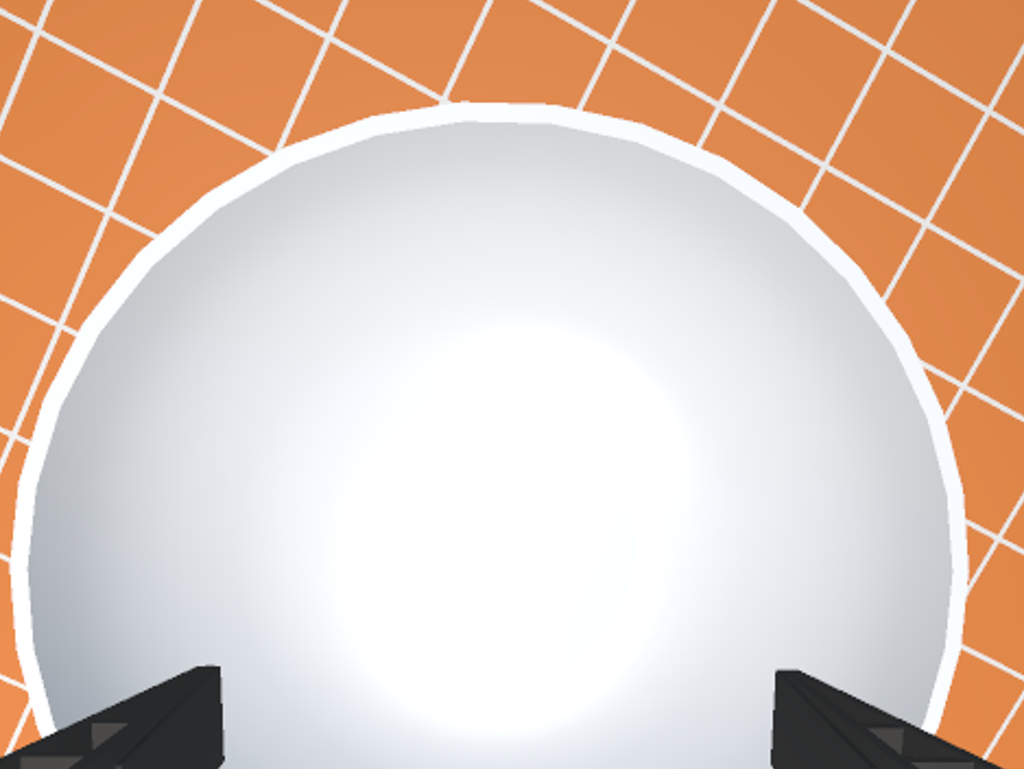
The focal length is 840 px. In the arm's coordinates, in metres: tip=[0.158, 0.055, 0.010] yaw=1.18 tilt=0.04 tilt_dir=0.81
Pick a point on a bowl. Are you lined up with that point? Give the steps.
Bowl: at (490, 555)
Spot straight below the gripper: (486, 592)
Offset right in the picture ≈ 0.002 m
Offset up in the picture ≈ 0.009 m
Picture right, in the arm's axes = (cos(yaw), sin(yaw)) = (cos(1.18), sin(1.18)) = (0.381, 0.925)
Picture up, in the arm's axes = (-sin(yaw), cos(yaw)) = (-0.925, 0.381)
Move = offset right · picture right + offset up · picture up = 0.002 · (0.381, 0.925) + 0.009 · (-0.925, 0.381) = (-0.008, 0.005) m
New position = tip + move = (0.158, 0.055) + (-0.008, 0.005) = (0.150, 0.060) m
Distance to move = √((-0.008)² + 0.005²) = 0.009 m
Lined up (within 0.02 m)? 0.009 < 0.02, so yes
